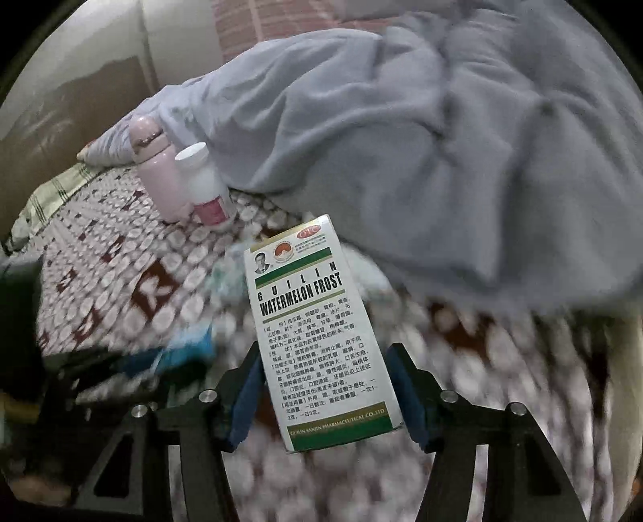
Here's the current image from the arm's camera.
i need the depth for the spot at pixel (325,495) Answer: 113 millimetres
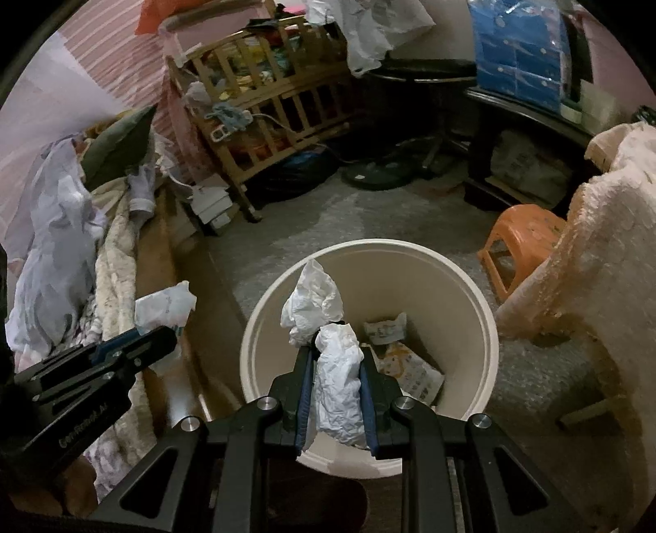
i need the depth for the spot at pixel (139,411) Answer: 141 millimetres
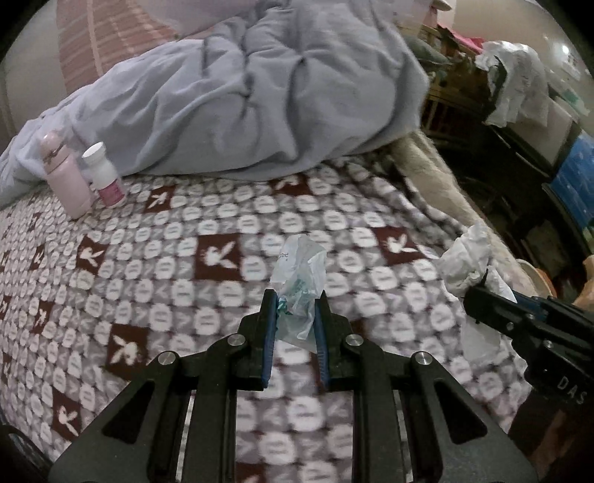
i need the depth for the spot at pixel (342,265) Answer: 225 millimetres
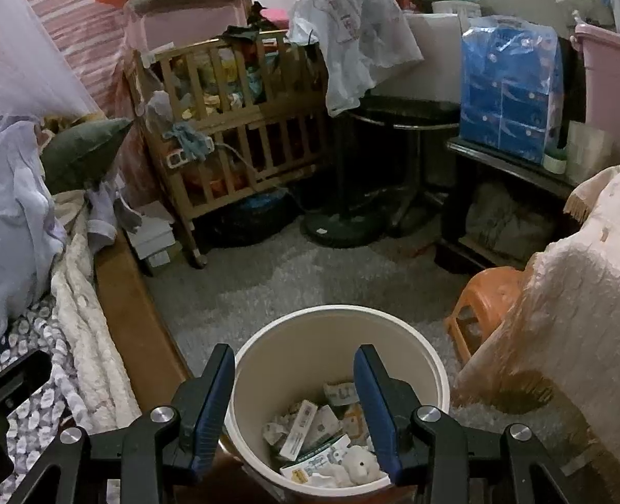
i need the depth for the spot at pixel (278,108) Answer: 1139 millimetres
